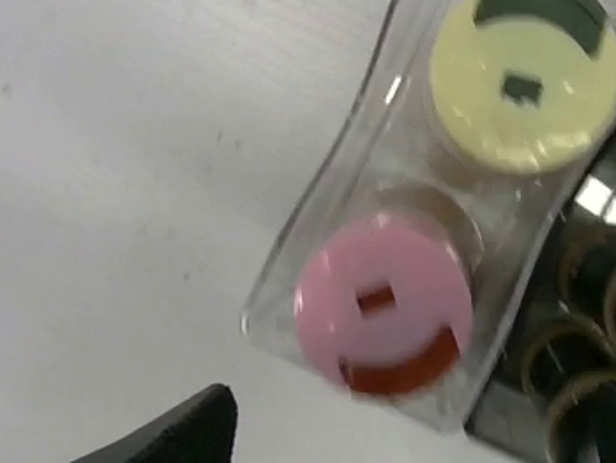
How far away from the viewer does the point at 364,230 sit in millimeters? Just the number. 174
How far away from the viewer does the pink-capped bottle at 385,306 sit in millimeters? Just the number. 174
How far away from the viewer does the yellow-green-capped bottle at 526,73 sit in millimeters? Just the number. 163
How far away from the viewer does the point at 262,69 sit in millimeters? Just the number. 285
